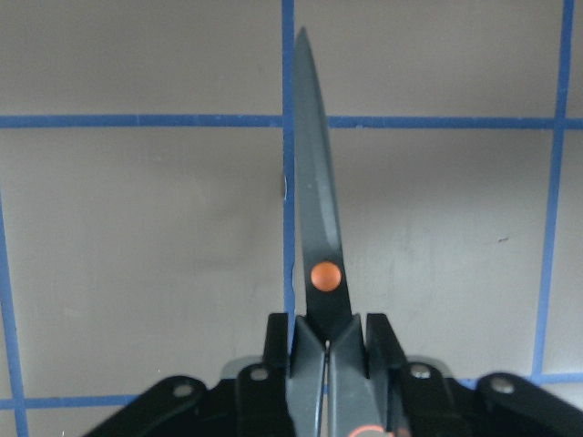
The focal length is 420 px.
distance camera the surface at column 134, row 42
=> The camera is 335 mm from the surface at column 134, row 42.
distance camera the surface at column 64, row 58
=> The camera is 332 mm from the surface at column 64, row 58.
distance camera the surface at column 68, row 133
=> The camera is 338 mm from the surface at column 68, row 133.
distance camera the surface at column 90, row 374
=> The camera is 362 mm from the surface at column 90, row 374.
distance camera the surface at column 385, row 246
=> The camera is 371 mm from the surface at column 385, row 246.
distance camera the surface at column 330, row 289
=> The camera is 142 mm from the surface at column 330, row 289.
